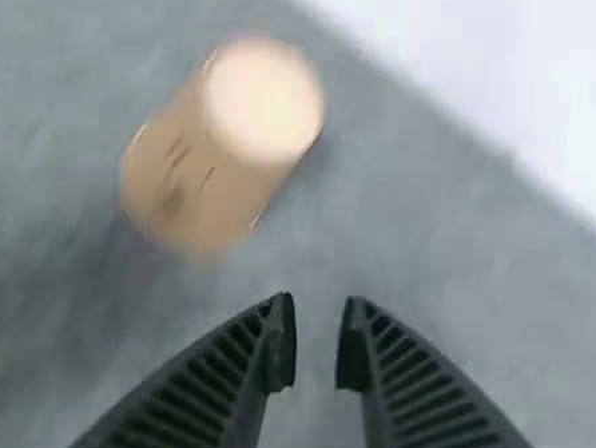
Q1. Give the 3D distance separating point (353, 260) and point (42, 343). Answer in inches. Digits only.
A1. 6.7

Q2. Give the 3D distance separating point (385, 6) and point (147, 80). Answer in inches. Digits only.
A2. 6.6

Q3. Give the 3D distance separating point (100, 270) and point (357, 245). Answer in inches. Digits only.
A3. 5.8

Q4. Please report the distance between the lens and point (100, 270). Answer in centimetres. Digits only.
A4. 29.0

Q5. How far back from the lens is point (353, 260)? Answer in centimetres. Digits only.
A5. 35.6

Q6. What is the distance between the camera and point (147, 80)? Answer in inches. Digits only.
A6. 13.2

